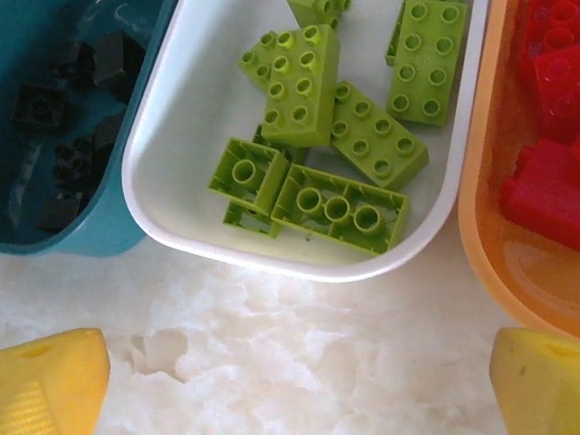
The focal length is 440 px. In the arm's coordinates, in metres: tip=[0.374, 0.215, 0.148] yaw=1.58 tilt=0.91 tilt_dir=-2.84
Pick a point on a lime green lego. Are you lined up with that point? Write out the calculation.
Lime green lego: pixel (434, 24)
Going straight down, the gripper lands at: (398, 362)
Offset right in the image ≈ 0.039 m
Offset up in the image ≈ 0.163 m
Image right, in the arm's axes = (cos(yaw), sin(yaw)) = (cos(1.58), sin(1.58)) = (-0.009, 1.000)
Image up, in the arm's axes = (-sin(yaw), cos(yaw)) = (-1.000, -0.009)
Move = offset right × image right + offset up × image up = 0.039 × (-0.009, 1.000) + 0.163 × (-1.000, -0.009) = (-0.163, 0.038) m
New position = tip + move = (0.374, 0.215) + (-0.163, 0.038) = (0.211, 0.253) m
Length of the move = √((-0.163)² + 0.038²) = 0.167 m
Lined up (within 0.02 m)? 0.167 ≥ 0.02, so no
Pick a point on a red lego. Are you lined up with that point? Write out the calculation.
Red lego: pixel (549, 196)
Going straight down, the gripper lands at: (398, 362)
Offset right in the image ≈ 0.073 m
Offset up in the image ≈ 0.061 m
Image right, in the arm's axes = (cos(yaw), sin(yaw)) = (cos(1.58), sin(1.58)) = (-0.009, 1.000)
Image up, in the arm's axes = (-sin(yaw), cos(yaw)) = (-1.000, -0.009)
Move = offset right × image right + offset up × image up = 0.073 × (-0.009, 1.000) + 0.061 × (-1.000, -0.009) = (-0.062, 0.072) m
New position = tip + move = (0.374, 0.215) + (-0.062, 0.072) = (0.312, 0.287) m
Length of the move = √((-0.062)² + 0.072²) = 0.095 m
Lined up (within 0.02 m)? 0.095 ≥ 0.02, so no
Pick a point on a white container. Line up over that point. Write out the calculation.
White container: pixel (201, 103)
Going straight down, the gripper lands at: (398, 362)
Offset right in the image ≈ -0.100 m
Offset up in the image ≈ 0.147 m
Image right, in the arm's axes = (cos(yaw), sin(yaw)) = (cos(1.58), sin(1.58)) = (-0.009, 1.000)
Image up, in the arm's axes = (-sin(yaw), cos(yaw)) = (-1.000, -0.009)
Move = offset right × image right + offset up × image up = -0.100 × (-0.009, 1.000) + 0.147 × (-1.000, -0.009) = (-0.146, -0.101) m
New position = tip + move = (0.374, 0.215) + (-0.146, -0.101) = (0.228, 0.114) m
Length of the move = √((-0.146)² + (-0.101)²) = 0.178 m
Already lined up (within 0.02 m)? 0.178 ≥ 0.02, so no
